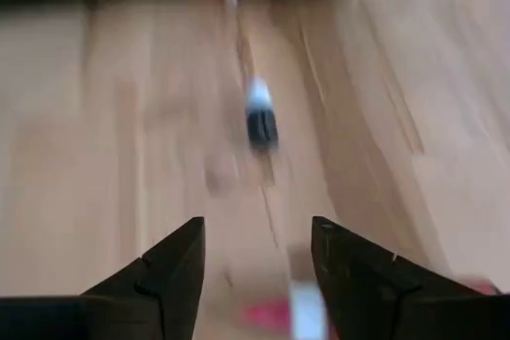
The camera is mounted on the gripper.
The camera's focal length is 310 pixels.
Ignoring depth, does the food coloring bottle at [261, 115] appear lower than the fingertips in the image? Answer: no
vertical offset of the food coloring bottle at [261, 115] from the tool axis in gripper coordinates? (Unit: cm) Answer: 2.1 up
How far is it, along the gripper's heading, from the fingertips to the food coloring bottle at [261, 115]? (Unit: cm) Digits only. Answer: 10.2
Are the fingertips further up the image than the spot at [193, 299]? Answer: yes
